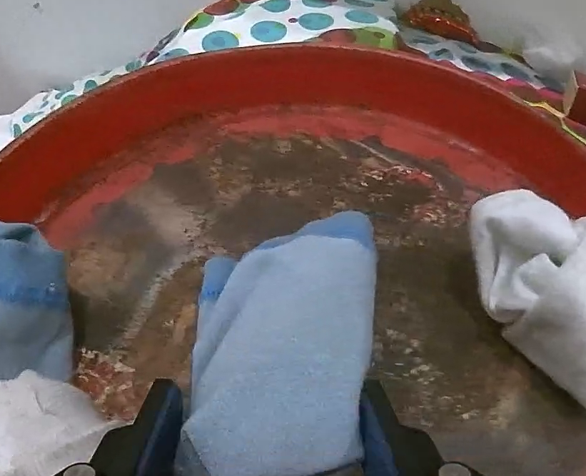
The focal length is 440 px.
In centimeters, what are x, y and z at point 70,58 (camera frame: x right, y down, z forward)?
(-31.0, -26.4, 53.3)

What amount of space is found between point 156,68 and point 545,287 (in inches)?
8.07

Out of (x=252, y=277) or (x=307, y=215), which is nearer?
(x=252, y=277)

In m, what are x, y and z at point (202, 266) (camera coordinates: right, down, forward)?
(-0.036, 0.011, 0.175)

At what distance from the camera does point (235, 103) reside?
239 mm

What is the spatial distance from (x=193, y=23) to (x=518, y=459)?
0.349 metres

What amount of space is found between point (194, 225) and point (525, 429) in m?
0.157

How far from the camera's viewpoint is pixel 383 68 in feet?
0.749

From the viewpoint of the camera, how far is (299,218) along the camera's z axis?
19.3 cm

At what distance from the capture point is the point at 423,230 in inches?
7.49

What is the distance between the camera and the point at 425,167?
0.218 meters

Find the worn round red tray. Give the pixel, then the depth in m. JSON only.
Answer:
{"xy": [341, 78], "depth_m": 0.237}

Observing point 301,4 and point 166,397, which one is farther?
point 301,4

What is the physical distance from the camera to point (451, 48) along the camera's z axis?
31.9 cm

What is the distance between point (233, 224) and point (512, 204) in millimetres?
114

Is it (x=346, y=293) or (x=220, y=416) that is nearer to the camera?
(x=220, y=416)

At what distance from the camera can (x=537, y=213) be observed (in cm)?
13.4

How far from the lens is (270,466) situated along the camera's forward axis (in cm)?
9.5

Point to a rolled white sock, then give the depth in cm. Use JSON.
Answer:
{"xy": [569, 292], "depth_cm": 11.4}
